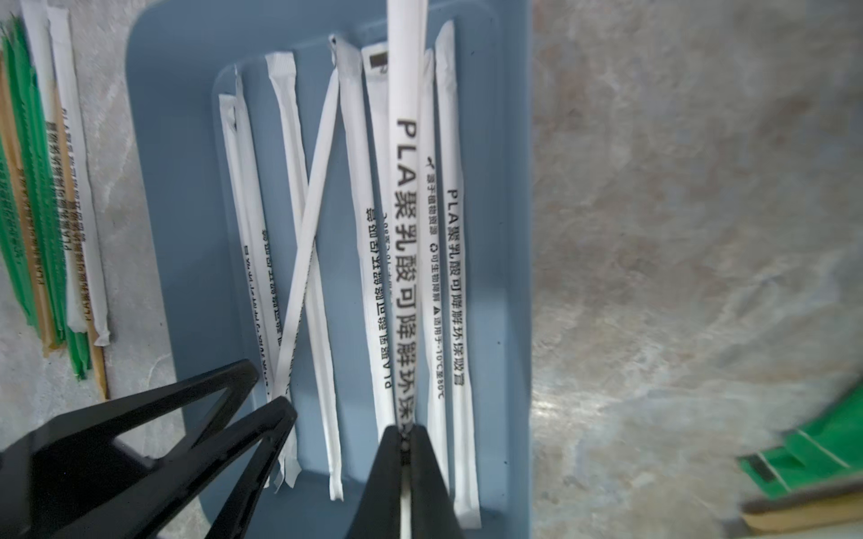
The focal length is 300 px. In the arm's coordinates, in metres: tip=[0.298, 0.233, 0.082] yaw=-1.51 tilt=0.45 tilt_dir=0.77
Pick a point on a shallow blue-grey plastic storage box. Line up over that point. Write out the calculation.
Shallow blue-grey plastic storage box: pixel (190, 38)
Where the gripper would land: (458, 358)
Error right in the picture ≈ -0.133 m
Error up in the picture ≈ 0.150 m
Picture right, in the arm's axes = (cos(yaw), sin(yaw)) = (cos(-1.51), sin(-1.51)) = (0.061, -0.998)
Picture up, in the arm's axes = (-sin(yaw), cos(yaw)) = (0.998, 0.061)
Move = error right × picture right + error up × picture up = -0.133 × (0.061, -0.998) + 0.150 × (0.998, 0.061) = (0.142, 0.142) m
New position = tip + move = (0.298, 0.233) + (0.142, 0.142) = (0.440, 0.375) m
Distance to move = √(0.142² + 0.142²) = 0.201 m
Lined up before the move (within 0.02 m)? 0.201 ≥ 0.02, so no
